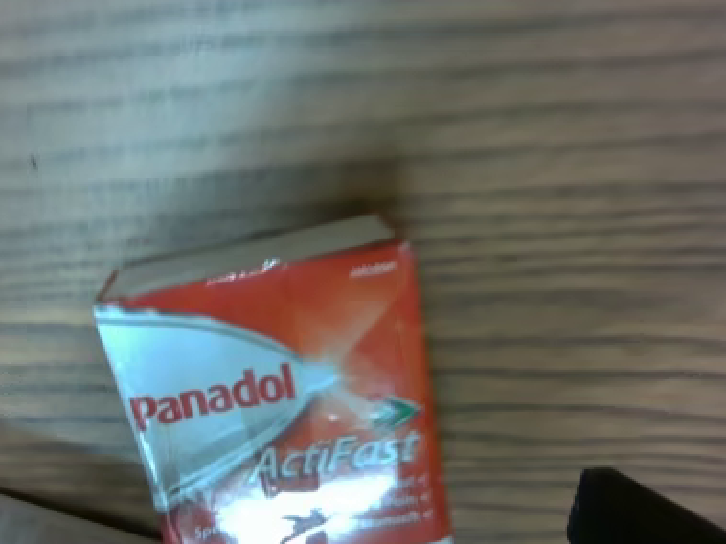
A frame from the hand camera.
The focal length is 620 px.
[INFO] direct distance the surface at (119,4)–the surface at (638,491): 14.1 centimetres
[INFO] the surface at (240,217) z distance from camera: 15.7 centimetres
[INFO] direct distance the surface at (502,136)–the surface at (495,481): 9.7 centimetres
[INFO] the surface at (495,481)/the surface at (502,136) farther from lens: The surface at (495,481)
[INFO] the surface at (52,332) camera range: 15.7 centimetres
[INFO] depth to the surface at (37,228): 15.0 centimetres
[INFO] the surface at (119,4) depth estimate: 14.0 centimetres
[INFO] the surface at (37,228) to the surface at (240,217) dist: 5.3 centimetres
